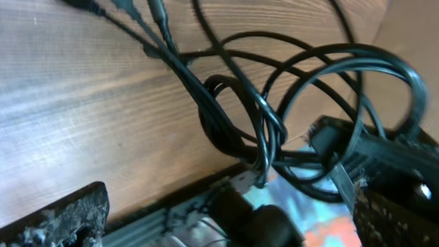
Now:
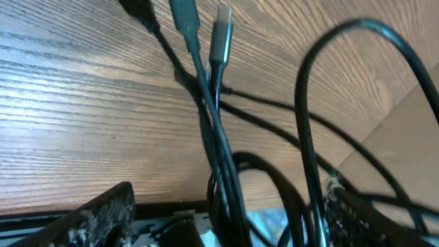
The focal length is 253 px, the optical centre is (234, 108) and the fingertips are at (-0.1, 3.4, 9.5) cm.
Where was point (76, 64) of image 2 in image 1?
[47, 95]
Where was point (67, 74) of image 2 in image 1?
[44, 107]
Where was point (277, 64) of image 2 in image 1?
[242, 12]
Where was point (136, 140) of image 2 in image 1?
[142, 139]
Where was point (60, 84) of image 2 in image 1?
[42, 119]
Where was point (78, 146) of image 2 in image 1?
[92, 164]
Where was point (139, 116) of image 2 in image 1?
[132, 117]
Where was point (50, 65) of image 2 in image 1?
[25, 106]
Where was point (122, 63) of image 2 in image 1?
[89, 76]
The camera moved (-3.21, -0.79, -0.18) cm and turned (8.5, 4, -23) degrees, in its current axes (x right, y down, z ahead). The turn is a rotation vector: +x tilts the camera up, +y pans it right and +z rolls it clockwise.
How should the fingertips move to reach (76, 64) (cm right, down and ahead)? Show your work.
Match in image 1: (47, 95)
Lens distortion: small
Without the rotation = (47, 95) rotated by (-8.5, -4, 23) degrees = (36, 54)
Shift in x = 36 − 76 = -40 px
Pixels from centre = 36 − 234 = -198 px
Depth = (focal length × move right − pixels from centre × move ahead) ÷ shift = (253 × (-3.21) − (-198) × (-0.18)) ÷ (-40) = (-812.13 − 35.64) ÷ (-40) = -847.77 ÷ (-40) = 21.2 cm
Right of the camera ≈ -13.4 cm
Down from the camera ≈ -3.7 cm
Offset = (right, down, depth) − fingertips = (-13.4, -3.7, 21.2) − (-0.1, 3.4, 9.5) = (-13.3, -7.1, 11.7) cm
Between the fingers? no
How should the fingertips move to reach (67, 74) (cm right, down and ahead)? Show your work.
Match in image 1: (44, 107)
Lens distortion: small
Without the rotation = (44, 107) rotated by (-8.5, -4, 23) degrees = (27, 63)
Shift in x = 27 − 67 = -40 px
Pixels from centre = 27 − 234 = -207 px
Depth = (focal length × move right − pixels from centre × move ahead) ÷ shift = (253 × (-3.21) − (-207) × (-0.18)) ÷ (-40) = (-812.13 − 37.26) ÷ (-40) = -849.39 ÷ (-40) = 21.2 cm
Right of the camera = (x − centre x) × depth ÷ focal length = (67 − 234) × 21.2 ÷ 253 = -14.0 cm
Down from the camera = (y − centre y) × depth ÷ focal length = (74 − 108) × 21.2 ÷ 253 = -2.8 cm
Offset = (right, down, depth) − fingertips = (-14.0, -2.8, 21.2) − (-0.1, 3.4, 9.5) = (-13.9, -6.2, 11.7) cm
Between the fingers? no
